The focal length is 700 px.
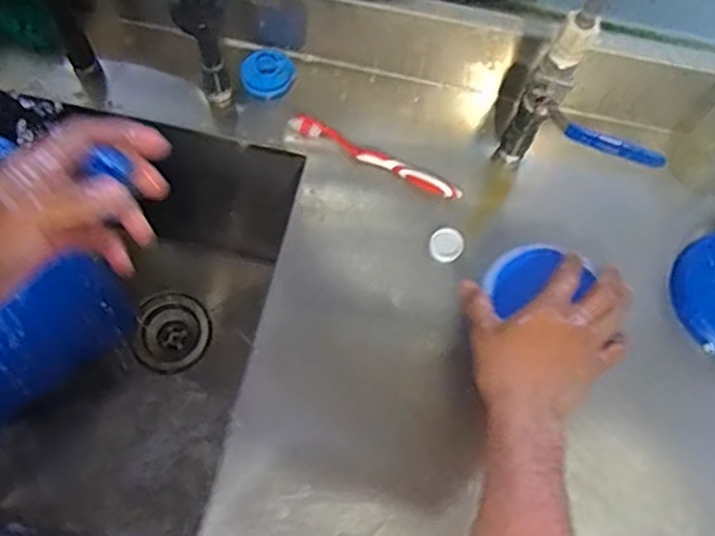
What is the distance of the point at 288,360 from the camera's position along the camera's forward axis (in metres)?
0.644

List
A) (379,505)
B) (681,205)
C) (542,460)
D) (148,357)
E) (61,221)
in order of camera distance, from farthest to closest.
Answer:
1. (148,357)
2. (681,205)
3. (379,505)
4. (542,460)
5. (61,221)

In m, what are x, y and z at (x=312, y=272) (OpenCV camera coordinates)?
(-0.044, 0.004, 0.664)

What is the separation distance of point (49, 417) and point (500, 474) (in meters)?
0.668

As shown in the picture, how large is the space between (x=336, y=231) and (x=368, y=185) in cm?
6.2

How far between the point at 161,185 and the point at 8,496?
669mm

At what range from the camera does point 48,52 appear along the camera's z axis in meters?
0.739

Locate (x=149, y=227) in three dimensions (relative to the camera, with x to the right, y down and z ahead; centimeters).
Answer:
(-13.1, -2.5, 43.0)

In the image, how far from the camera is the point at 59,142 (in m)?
0.387

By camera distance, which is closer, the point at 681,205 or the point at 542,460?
the point at 542,460

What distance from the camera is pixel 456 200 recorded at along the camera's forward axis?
70.0 centimetres

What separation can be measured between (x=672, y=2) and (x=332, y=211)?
1.267 feet

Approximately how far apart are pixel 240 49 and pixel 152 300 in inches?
16.57

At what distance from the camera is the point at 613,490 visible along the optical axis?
2.059 feet

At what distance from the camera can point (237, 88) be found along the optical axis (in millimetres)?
747

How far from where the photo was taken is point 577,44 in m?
0.532

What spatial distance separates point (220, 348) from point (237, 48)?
0.433 meters

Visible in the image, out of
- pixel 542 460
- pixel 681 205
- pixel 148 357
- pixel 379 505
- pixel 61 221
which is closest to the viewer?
pixel 61 221

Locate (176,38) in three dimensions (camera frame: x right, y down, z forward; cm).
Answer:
(-19.8, -25.0, 74.4)

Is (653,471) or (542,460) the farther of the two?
(653,471)

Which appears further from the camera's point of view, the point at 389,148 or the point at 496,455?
the point at 389,148

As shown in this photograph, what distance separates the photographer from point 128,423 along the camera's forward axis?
948 mm

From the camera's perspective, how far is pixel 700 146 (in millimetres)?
709
